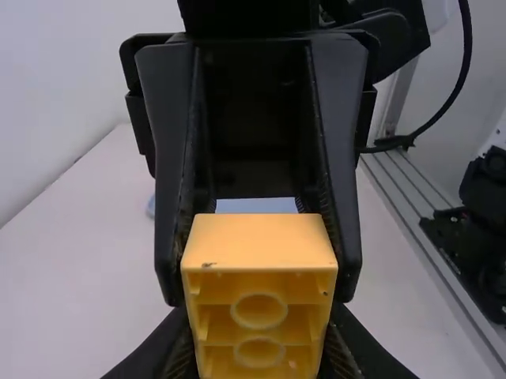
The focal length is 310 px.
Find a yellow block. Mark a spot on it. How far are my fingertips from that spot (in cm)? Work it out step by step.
Where the fingertips would meet: pixel (261, 304), depth ≈ 9.5 cm
Yellow block: pixel (259, 241), depth ≈ 6.8 cm
Ahead = object depth - fingertip depth = 6.8 - 9.5 = -2.7 cm
Right of the fingertips ≈ 0.0 cm
Down from the fingertips ≈ -2.4 cm
Distance = √(ahead² + right² + down²) = √((-2.7)² + 0.0² + (-2.4)²) = 3.6 cm
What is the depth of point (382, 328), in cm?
38.4
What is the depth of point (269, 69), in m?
0.11
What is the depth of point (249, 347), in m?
0.08
